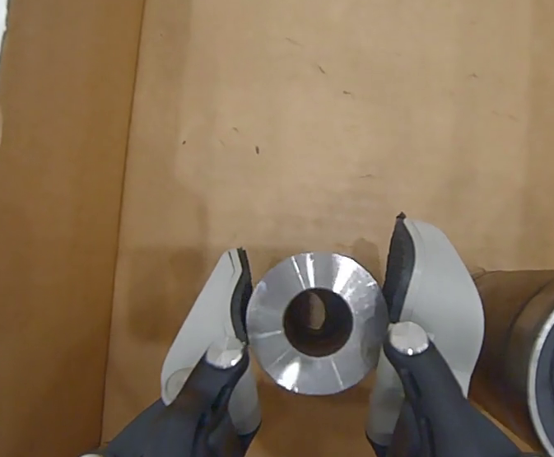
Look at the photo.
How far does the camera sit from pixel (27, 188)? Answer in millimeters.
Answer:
110 millimeters
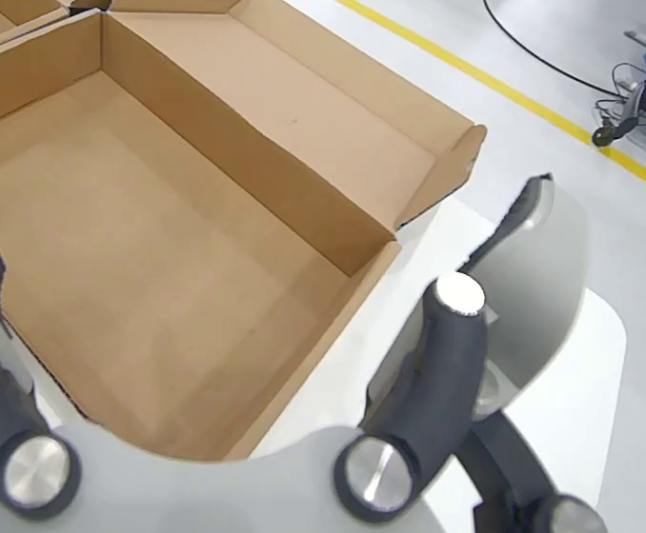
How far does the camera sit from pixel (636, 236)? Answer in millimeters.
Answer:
1668 millimeters
